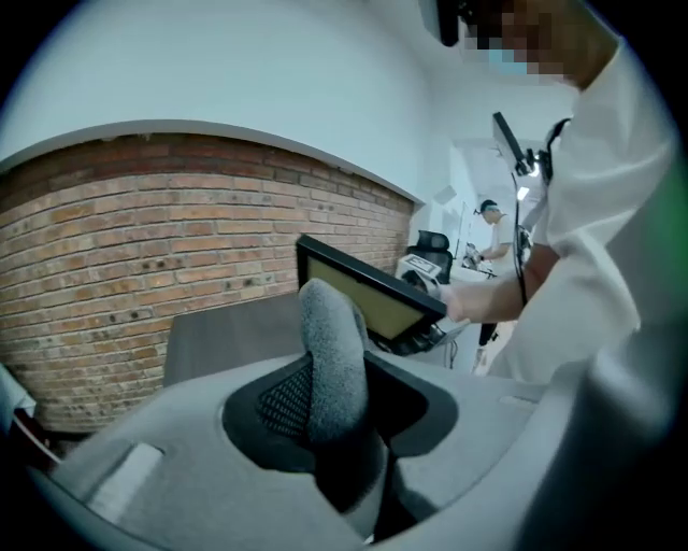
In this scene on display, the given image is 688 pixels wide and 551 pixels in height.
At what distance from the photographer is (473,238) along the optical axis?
2.968 meters

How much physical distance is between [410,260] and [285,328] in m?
0.474

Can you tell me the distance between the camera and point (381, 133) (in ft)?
2.688

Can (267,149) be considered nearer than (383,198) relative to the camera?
Yes

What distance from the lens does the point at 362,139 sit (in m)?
0.739

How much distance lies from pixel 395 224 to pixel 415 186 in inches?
15.04

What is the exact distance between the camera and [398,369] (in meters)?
0.078

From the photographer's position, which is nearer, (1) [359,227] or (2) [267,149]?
(2) [267,149]

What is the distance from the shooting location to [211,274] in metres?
0.558

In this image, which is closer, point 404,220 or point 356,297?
point 356,297

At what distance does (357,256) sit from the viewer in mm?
1146

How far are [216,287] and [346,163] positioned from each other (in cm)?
84.7

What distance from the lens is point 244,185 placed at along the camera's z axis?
55.9 centimetres

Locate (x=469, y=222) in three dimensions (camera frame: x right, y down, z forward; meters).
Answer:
(2.423, -0.973, 2.571)

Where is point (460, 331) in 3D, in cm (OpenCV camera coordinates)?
(18.5, 9.2, 21.3)

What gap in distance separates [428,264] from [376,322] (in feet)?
0.586

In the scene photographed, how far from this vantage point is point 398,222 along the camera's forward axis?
1436 millimetres

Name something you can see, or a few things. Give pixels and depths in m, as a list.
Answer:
- grey cloth [333,359]: 0.090 m
